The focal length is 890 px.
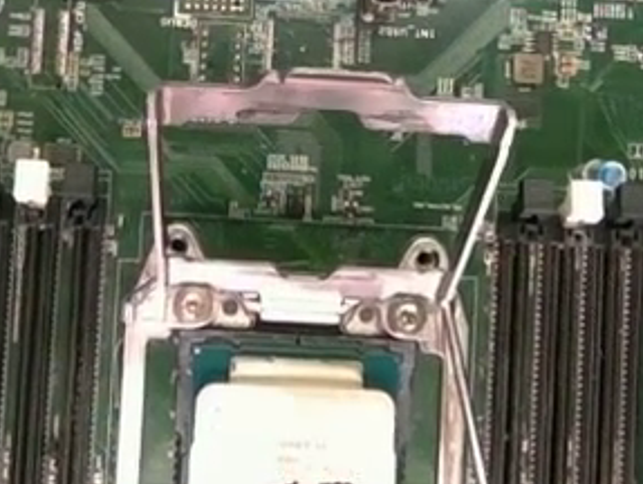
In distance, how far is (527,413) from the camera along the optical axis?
8.01 inches

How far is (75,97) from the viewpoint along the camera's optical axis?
0.194 meters

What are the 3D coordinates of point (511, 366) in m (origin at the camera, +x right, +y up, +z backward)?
(0.042, -0.027, -0.203)

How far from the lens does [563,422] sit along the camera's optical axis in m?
0.204

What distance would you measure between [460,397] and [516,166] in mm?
53

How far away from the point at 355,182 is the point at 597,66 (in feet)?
0.203

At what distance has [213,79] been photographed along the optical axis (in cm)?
19.7

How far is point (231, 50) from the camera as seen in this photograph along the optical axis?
197mm

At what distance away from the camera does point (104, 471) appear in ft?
0.646

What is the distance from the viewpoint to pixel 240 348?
194 mm

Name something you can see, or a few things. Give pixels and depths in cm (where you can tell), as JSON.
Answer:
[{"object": "open socket", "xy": [151, 469], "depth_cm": 19.7}, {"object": "metal load plate", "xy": [325, 108]}, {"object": "cpu", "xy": [292, 422], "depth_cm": 19.3}]

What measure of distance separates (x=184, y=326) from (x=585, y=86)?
10.5 cm

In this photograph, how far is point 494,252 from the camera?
203 mm

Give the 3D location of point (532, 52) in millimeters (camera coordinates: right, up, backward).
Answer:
(48, 43, -204)

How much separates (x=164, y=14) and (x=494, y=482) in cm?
12.7
